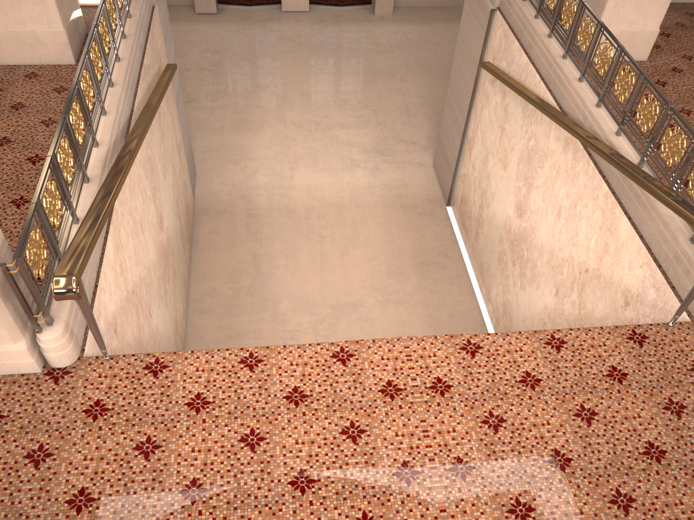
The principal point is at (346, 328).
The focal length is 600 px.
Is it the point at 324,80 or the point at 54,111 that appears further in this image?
the point at 324,80

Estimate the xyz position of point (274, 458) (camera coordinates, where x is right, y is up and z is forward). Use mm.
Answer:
(-395, -709, 3266)

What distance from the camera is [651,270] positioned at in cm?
446

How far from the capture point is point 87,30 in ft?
20.5

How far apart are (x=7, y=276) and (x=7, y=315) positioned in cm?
27

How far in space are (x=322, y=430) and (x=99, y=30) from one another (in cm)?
379

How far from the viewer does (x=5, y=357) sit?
3.41 meters

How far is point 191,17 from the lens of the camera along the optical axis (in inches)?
516

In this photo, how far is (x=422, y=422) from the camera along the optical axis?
3.45 m

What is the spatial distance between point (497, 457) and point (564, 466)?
1.22ft

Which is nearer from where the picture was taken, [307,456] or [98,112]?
[307,456]

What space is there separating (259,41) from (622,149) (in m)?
9.83

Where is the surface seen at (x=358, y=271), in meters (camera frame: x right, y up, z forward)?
(0.17, 0.81, 8.41)

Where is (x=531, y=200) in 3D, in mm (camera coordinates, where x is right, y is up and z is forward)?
(2001, 1393, 6470)

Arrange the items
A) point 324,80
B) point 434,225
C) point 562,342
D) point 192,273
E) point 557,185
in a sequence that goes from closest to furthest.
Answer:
point 562,342
point 557,185
point 192,273
point 434,225
point 324,80

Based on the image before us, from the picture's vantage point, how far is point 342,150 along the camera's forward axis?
1023cm

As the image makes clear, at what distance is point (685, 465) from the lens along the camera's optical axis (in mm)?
3365

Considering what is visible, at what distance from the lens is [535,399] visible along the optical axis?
360cm

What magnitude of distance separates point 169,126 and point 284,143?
3.34 metres

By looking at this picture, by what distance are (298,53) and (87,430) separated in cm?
1100

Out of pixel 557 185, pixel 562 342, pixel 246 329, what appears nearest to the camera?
pixel 562 342

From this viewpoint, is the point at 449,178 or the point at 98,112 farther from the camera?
the point at 449,178

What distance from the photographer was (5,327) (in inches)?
128
